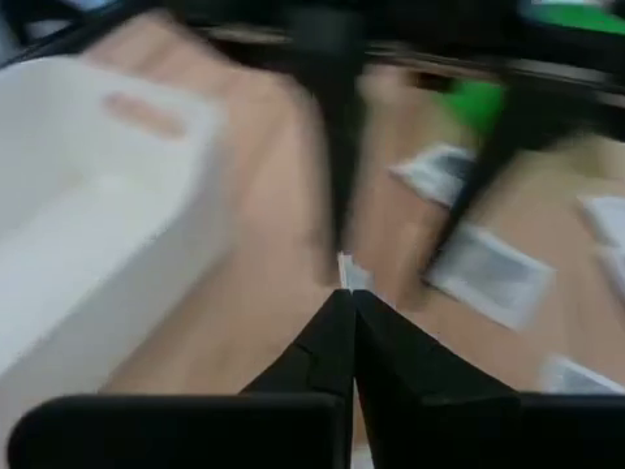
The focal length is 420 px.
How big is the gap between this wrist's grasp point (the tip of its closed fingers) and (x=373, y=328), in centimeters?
2.8

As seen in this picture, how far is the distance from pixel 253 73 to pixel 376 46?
293 mm

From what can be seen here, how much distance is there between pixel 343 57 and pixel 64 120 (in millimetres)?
208

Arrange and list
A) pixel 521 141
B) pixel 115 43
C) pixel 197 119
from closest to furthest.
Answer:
1. pixel 521 141
2. pixel 197 119
3. pixel 115 43

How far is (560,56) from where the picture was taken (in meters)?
0.12

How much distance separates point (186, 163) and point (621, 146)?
32.1 centimetres

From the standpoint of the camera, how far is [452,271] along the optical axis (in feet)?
0.78

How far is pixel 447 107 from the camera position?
1.183 ft

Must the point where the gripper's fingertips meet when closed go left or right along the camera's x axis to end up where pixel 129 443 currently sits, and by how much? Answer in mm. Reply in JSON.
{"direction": "left", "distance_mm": 27}

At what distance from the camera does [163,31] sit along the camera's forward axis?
0.48 m

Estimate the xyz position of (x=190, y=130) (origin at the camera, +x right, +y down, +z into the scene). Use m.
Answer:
(-0.062, -0.053, 0.217)

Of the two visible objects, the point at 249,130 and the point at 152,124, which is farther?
the point at 249,130

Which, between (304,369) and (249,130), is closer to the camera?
(304,369)

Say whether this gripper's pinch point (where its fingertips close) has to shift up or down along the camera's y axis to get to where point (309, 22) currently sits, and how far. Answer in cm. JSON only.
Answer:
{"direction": "up", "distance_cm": 8.9}

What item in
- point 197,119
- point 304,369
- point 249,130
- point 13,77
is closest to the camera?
point 304,369

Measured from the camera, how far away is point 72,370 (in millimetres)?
169

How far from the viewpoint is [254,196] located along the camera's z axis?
0.942ft

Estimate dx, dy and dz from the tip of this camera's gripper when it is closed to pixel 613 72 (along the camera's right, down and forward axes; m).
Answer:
(0.074, -0.066, 0.008)

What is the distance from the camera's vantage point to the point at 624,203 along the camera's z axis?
0.901 ft

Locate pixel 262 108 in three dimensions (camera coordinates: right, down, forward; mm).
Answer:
(-43, -108, 364)

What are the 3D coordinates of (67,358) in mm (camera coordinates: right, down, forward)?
(-96, 48, 163)

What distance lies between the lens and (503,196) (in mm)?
284

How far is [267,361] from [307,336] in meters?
0.13

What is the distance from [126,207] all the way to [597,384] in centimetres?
27.9

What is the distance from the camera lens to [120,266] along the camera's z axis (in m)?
0.17

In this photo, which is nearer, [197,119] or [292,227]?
[197,119]
